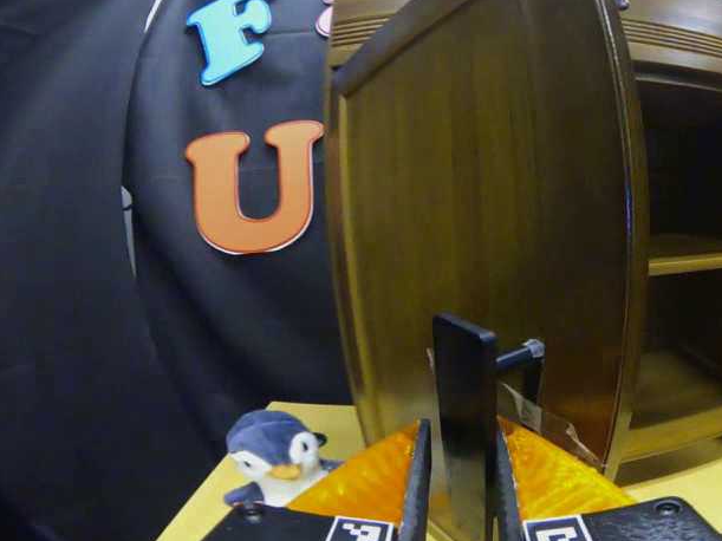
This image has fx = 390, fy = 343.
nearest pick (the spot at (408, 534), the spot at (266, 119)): spot at (408, 534)
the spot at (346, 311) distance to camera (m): 0.35
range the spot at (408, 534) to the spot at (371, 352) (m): 0.26
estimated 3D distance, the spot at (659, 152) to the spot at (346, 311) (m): 0.61
